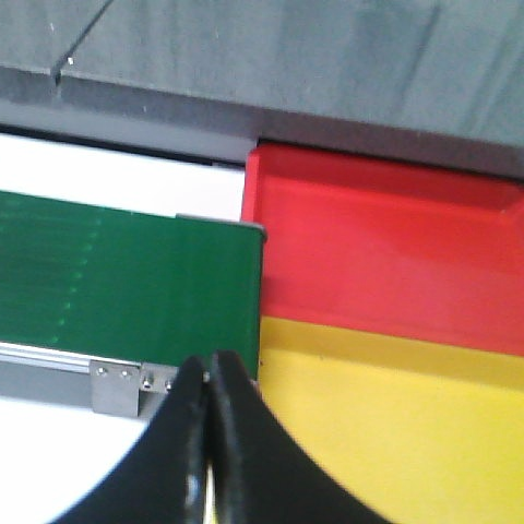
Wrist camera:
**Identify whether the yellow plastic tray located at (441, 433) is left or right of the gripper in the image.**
right

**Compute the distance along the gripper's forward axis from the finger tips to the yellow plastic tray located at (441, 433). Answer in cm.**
23.9 cm

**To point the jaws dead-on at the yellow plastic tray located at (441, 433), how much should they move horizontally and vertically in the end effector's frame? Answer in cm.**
right by 17.4 cm; down by 20.4 cm

